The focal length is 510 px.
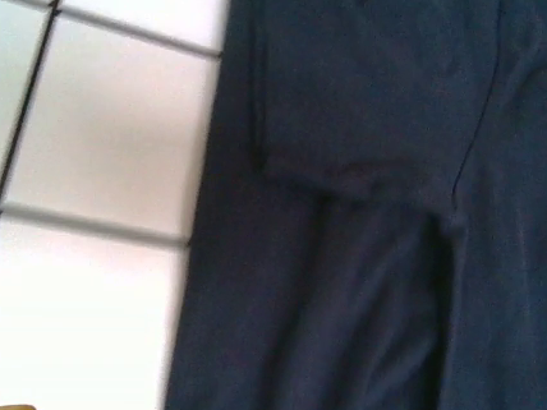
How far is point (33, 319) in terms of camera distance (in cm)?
19.6

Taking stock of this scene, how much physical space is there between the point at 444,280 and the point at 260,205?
0.337 ft

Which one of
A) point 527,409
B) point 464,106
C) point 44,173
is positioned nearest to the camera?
point 44,173

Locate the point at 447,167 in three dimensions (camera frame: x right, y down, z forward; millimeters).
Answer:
(97, -20, 280)

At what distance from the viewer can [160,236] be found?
22.2cm

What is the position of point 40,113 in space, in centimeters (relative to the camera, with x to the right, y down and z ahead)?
(-10.1, -4.0, 22.5)

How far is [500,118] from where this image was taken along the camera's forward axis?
30.6 cm

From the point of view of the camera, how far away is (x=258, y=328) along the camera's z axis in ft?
0.717

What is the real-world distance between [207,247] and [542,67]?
25.3 cm

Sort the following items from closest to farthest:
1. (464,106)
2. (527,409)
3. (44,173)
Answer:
1. (44,173)
2. (527,409)
3. (464,106)

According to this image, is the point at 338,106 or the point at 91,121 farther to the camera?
the point at 338,106

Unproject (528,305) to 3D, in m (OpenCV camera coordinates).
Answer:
(0.140, 0.055, 0.269)

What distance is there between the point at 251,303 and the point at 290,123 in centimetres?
9.4

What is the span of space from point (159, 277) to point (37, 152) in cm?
7.4

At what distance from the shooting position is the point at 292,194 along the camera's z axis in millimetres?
246

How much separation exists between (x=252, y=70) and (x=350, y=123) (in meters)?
0.057

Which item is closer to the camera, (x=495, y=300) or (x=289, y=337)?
(x=289, y=337)

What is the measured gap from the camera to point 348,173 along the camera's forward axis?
0.259m

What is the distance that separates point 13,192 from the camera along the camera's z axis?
21.0 centimetres

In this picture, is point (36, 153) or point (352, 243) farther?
point (352, 243)

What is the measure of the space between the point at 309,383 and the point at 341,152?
11.6 cm

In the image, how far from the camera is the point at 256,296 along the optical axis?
22.4cm

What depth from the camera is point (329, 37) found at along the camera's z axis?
0.940ft
